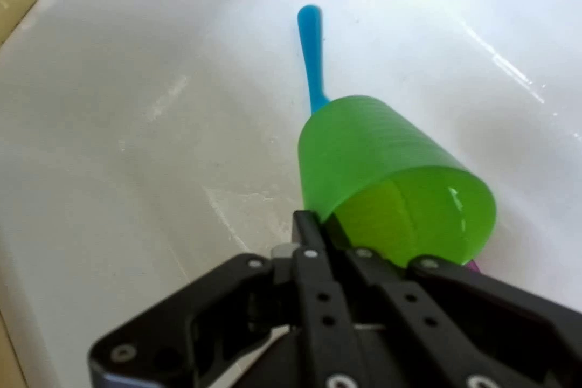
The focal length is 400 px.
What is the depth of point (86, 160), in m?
0.438
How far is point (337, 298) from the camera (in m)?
0.097
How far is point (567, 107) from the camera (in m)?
0.297
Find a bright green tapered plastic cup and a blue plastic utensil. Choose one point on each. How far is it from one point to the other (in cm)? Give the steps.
Bright green tapered plastic cup: at (410, 203), depth ≈ 19.6 cm
Blue plastic utensil: at (310, 31), depth ≈ 38.7 cm
Offset in the image plane ≈ 16.6 cm
Depth offset = 38.7 − 19.6 = 19.1 cm
Distance = √(offset in the image plane² + depth offset²) = √(16.6² + 19.1²) = 25.3 cm
